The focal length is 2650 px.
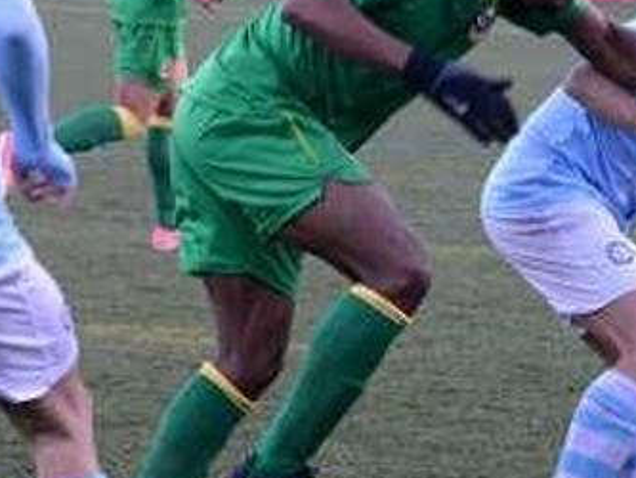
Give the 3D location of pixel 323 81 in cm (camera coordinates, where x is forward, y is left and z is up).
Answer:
(598, -1, 36)

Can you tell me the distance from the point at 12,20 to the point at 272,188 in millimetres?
1408

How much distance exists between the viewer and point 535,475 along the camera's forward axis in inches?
297

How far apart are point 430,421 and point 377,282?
2432 millimetres

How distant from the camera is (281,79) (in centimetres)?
598

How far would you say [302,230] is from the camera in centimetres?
584

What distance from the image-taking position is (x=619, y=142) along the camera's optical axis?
250 inches

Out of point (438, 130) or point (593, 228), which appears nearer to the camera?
point (593, 228)

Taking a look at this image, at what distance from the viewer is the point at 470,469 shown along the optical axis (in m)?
7.56

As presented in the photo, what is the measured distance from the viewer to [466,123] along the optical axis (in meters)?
5.42

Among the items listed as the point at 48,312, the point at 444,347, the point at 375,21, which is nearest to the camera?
the point at 48,312

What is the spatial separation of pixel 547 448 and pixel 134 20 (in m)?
5.52

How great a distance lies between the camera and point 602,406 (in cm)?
604

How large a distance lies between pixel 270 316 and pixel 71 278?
5129mm

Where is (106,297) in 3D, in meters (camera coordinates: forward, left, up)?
(10.55, 0.84, -0.23)

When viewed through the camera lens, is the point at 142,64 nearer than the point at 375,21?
No

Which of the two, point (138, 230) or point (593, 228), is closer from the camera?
point (593, 228)

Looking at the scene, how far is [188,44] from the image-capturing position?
23.5 metres

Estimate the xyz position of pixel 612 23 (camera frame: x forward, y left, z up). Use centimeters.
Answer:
(619, -69, 50)

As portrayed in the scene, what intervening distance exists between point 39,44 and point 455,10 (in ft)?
5.10

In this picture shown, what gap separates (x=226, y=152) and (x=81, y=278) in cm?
520

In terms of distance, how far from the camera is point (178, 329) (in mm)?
9831

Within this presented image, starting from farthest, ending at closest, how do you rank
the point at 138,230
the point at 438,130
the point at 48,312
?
the point at 438,130
the point at 138,230
the point at 48,312
